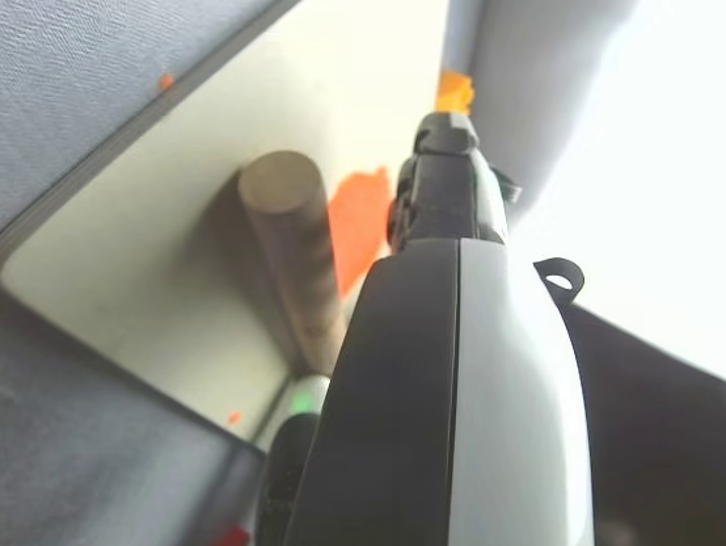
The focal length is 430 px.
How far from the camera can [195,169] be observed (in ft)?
0.396

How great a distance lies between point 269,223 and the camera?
0.433 ft

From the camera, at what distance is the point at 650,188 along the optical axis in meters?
0.358

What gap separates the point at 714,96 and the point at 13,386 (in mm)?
400

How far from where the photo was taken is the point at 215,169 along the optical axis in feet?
0.418

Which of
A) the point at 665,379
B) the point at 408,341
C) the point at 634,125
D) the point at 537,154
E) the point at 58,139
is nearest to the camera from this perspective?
the point at 408,341

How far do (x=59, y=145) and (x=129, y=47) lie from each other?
2.6cm

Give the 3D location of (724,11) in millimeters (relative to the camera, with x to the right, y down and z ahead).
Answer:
(216, -157, 235)

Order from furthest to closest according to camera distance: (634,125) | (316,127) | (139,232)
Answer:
(634,125)
(316,127)
(139,232)

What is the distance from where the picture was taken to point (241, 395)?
8.40 inches

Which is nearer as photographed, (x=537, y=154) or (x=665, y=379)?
(x=537, y=154)

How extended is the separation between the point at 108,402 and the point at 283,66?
0.122 metres

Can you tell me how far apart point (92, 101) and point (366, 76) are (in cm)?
11.6

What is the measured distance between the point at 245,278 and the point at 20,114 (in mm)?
94

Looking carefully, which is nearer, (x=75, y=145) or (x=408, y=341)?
(x=408, y=341)

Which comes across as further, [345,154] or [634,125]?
[634,125]

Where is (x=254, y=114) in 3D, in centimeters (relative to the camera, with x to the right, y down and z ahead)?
(-3.3, -4.8, 13.2)

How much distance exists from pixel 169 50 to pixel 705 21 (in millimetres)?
308

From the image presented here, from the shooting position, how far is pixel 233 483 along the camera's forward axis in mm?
280

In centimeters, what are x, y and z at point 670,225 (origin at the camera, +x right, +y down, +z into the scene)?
(28.7, -4.5, 37.8)

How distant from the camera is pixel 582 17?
27.0cm

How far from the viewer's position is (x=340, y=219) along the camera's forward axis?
224 millimetres

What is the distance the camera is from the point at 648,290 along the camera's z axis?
459 millimetres
